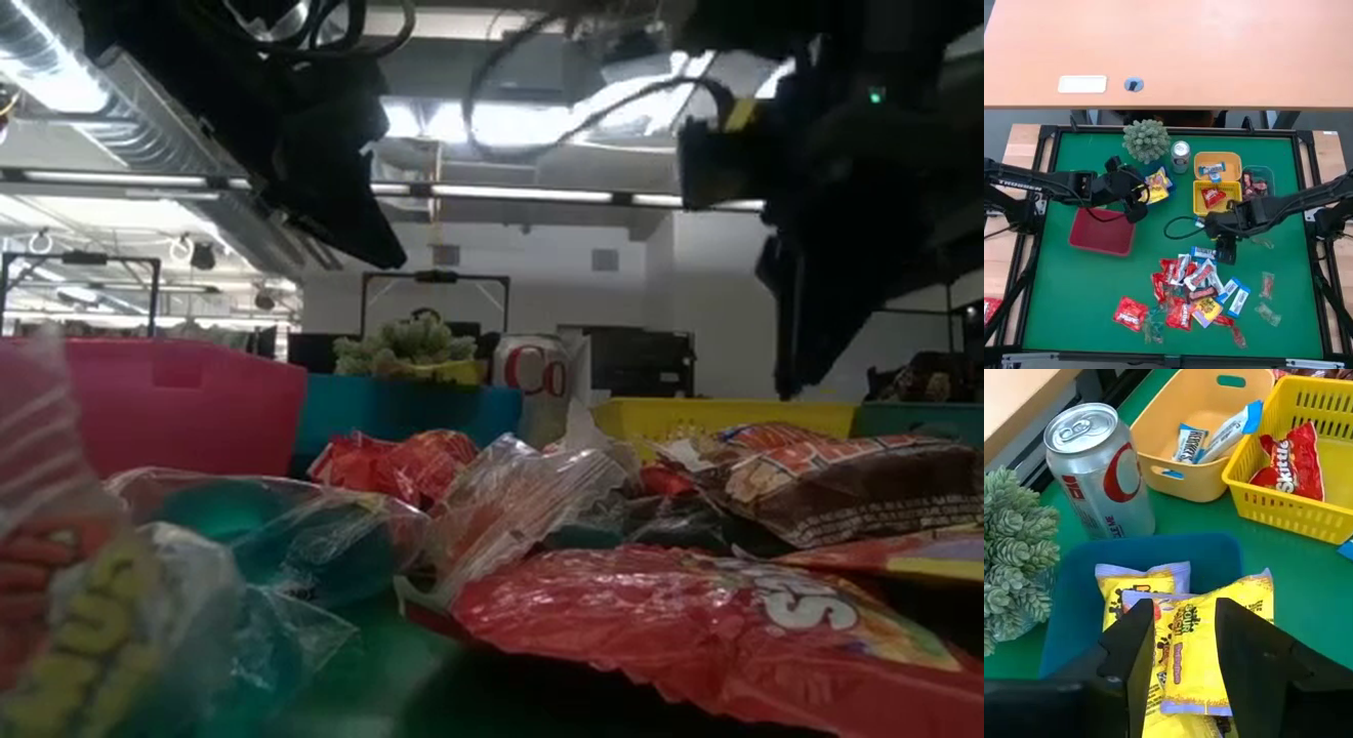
> What distance is the yellow basket near [1323, 461] from the camera at?
a) 34 cm
b) 22 cm
a)
> Compared with the silver can near [1100, 472], is the surface at [1152, 472] closer to the camera?
a) Yes
b) No
b)
> Is the blue bin near [1149, 564] less than 60 cm from the camera?
a) Yes
b) No
a)
> depth of the surface at [1320, 639]
a) 25 cm
b) 16 cm
c) 38 cm
a)
> Along the viewing direction, how far away is the surface at [1174, 388]?
a) 36 cm
b) 21 cm
a)
> Camera distance of the surface at [1106, 425]?
a) 64 cm
b) 45 cm
c) 22 cm
d) 32 cm
c)
